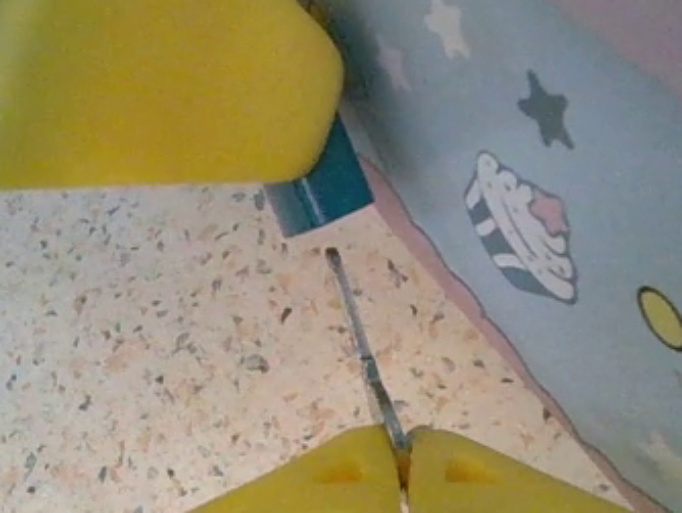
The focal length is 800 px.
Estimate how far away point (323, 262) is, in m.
0.176
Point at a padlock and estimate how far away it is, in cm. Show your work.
Pixel: (319, 187)
Endpoints: (270, 204), (357, 160)
Span in pixels = √((357 - 270)² + (204 - 160)²) = 97 px
True span ≈ 1.2 cm
Depth = focal length · true span / span in pixels = 800 · 1.2 / 97 = 9.9 cm
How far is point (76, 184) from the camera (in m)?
0.067
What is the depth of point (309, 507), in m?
0.073
